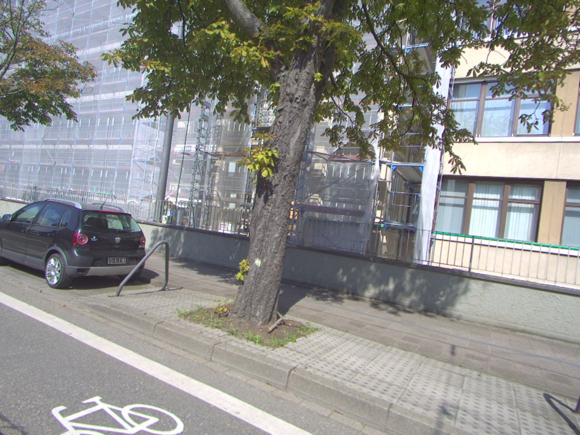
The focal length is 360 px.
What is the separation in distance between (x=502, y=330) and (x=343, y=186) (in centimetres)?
765

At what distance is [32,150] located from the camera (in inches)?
1235

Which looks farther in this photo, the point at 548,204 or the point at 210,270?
the point at 548,204

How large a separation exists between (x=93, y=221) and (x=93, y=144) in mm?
22640

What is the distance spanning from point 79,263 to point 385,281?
241 inches

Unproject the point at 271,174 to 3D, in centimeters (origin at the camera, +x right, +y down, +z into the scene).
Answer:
(-25, -54, 468)

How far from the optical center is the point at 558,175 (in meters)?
14.1

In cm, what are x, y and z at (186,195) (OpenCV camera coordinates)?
(-507, -103, 1756)

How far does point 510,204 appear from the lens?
15.2 m

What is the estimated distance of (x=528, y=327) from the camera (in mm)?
6709

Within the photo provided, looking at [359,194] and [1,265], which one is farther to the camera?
[359,194]

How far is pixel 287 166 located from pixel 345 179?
8885 millimetres

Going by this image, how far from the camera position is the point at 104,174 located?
2600 cm

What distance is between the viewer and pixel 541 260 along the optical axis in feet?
46.1

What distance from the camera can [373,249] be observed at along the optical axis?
14031mm

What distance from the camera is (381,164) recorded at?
538 inches

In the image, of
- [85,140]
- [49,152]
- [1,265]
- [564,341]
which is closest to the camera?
[564,341]

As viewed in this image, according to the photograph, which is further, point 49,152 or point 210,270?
point 49,152

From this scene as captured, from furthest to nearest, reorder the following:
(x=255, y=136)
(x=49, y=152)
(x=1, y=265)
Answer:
(x=49, y=152), (x=1, y=265), (x=255, y=136)

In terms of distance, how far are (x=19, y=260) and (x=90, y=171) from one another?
22.5 meters

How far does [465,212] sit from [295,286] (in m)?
10.8

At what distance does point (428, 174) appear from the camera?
1265 cm

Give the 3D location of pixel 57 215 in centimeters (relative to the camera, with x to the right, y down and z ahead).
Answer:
(-438, -4, 671)
